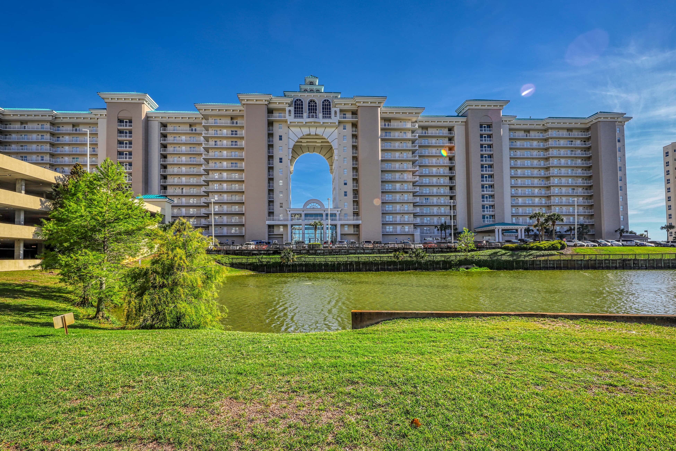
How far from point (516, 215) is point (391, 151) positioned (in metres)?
32.9

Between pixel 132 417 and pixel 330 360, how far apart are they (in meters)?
3.62

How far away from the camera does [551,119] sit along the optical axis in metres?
79.1

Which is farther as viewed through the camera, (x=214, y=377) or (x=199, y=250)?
(x=199, y=250)

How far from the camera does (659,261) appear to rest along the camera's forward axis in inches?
1651

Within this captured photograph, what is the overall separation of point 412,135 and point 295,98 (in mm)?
26807

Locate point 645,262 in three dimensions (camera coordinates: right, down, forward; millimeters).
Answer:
(37856, 4547, 42000)

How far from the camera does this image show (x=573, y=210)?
260 ft

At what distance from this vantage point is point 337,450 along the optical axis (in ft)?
14.0

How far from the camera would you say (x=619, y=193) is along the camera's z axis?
7688 cm

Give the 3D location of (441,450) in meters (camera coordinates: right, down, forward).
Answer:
(1.29, 2.79, 4.23)

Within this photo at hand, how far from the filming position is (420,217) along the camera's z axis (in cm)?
7731

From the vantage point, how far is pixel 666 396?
5.42m

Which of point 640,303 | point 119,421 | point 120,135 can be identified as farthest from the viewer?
point 120,135

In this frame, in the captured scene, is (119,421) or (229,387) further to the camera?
(229,387)

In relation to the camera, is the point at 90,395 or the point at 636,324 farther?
the point at 636,324

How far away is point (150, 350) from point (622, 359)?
1042cm

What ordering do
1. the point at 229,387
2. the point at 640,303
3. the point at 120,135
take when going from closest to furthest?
the point at 229,387 → the point at 640,303 → the point at 120,135

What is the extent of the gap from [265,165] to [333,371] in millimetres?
64048

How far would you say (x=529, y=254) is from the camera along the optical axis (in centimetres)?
4669

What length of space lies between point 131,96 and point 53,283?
61.0m

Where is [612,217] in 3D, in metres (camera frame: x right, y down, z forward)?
(60.47, -1.72, 75.00)

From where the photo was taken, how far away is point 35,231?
25.1 meters
